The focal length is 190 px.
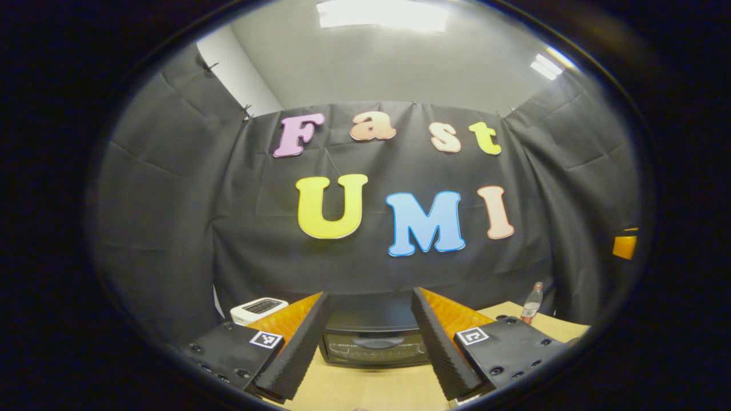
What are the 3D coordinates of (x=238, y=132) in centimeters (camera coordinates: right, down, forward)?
(-96.6, -65.7, 101.7)

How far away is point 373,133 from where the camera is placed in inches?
40.34

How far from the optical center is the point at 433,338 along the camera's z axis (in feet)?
0.236

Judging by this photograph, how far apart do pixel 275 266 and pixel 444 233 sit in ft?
2.655

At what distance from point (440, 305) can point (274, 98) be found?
2.781 m

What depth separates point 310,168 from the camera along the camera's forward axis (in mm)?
932

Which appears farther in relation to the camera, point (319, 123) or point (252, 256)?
point (319, 123)

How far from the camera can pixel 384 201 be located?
85.4 cm

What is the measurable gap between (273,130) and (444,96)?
1.994 m

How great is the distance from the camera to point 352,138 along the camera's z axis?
3.312 feet

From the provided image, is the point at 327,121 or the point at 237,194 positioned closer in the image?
the point at 237,194

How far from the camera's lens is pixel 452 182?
89.3 centimetres

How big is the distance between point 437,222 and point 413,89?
6.488 ft

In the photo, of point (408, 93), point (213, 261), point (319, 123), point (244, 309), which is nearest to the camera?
point (244, 309)

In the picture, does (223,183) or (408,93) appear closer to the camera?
(223,183)

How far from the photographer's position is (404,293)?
2.329 feet

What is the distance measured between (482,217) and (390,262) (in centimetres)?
55.1

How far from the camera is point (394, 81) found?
1.674 meters

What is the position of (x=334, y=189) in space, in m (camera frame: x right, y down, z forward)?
(-0.153, -0.108, 0.881)

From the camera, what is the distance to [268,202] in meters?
0.849

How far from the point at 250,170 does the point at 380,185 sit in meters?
0.787

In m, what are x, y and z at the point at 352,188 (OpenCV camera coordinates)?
(-0.067, -0.111, 0.865)

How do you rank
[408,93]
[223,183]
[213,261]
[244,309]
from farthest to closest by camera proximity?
[408,93] > [223,183] > [213,261] > [244,309]
